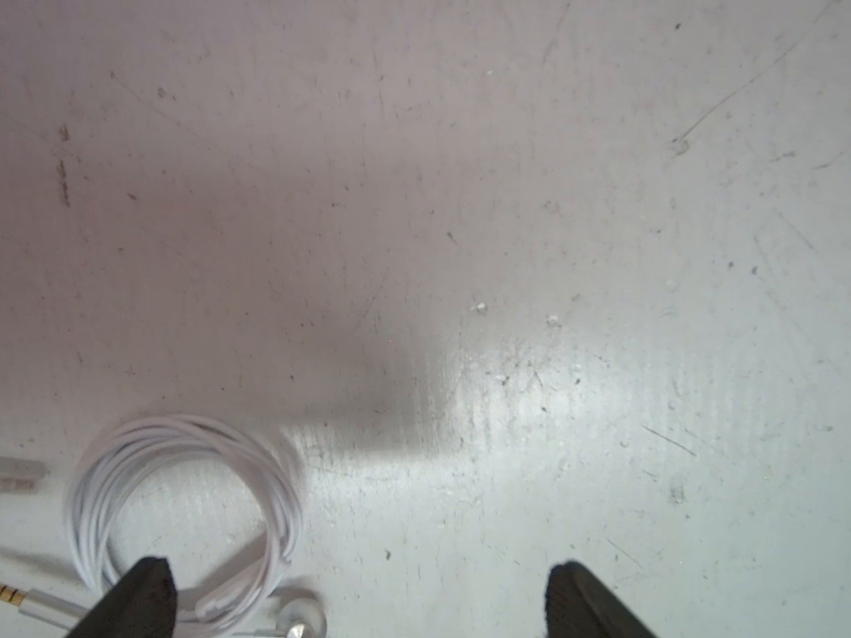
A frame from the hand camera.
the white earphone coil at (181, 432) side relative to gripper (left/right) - left
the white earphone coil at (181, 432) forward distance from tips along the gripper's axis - 1.7 inches
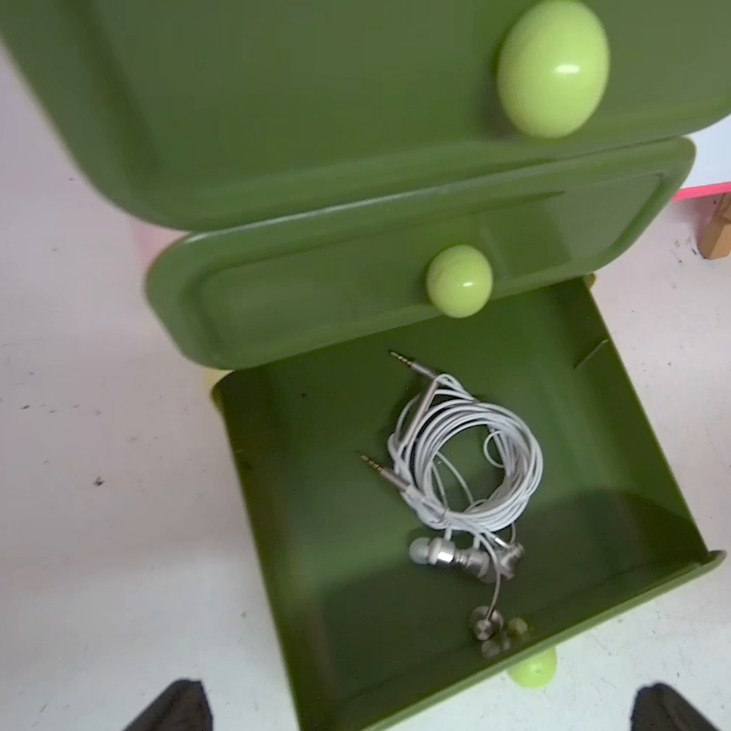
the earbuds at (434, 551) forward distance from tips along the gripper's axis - 5.4 inches
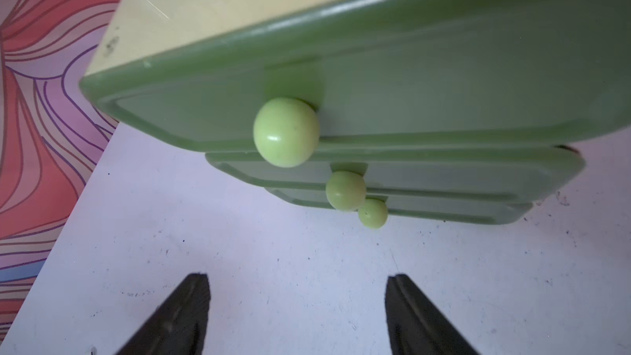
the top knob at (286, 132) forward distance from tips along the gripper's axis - 0.7 inches
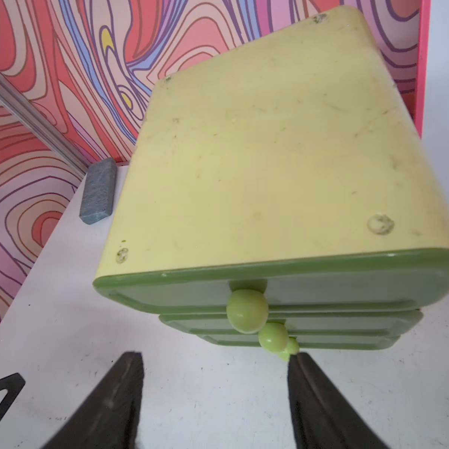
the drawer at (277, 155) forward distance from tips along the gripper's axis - 3.5 inches
